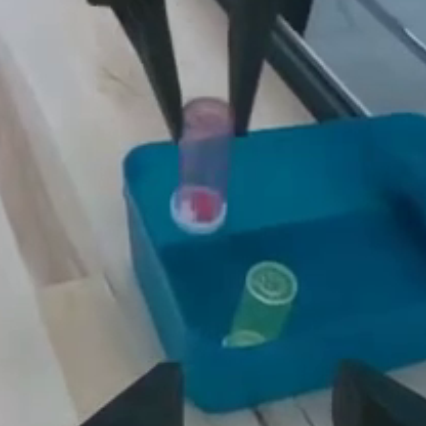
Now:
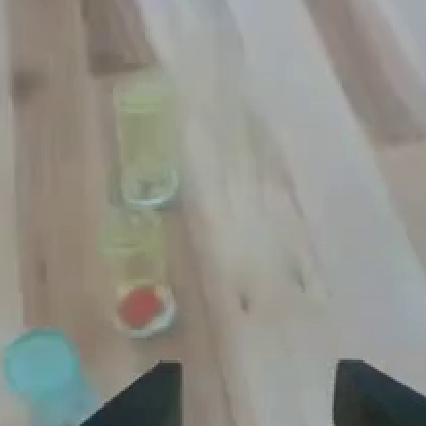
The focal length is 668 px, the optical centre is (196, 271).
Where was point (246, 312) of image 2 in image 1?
out of view
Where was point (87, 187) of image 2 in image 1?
out of view
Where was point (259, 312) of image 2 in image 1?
out of view
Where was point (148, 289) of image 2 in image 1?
out of view
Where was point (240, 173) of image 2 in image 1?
out of view
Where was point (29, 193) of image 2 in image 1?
out of view
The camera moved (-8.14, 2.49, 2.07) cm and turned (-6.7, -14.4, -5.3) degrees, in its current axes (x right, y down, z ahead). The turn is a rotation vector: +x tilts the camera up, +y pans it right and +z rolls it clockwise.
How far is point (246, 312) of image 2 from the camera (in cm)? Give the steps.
Same point in image 1: out of view, so can't triangulate
Depth ≈ 28.3 cm
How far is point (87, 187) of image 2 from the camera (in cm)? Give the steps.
Same point in image 1: out of view, so can't triangulate
Depth ≈ 32.2 cm
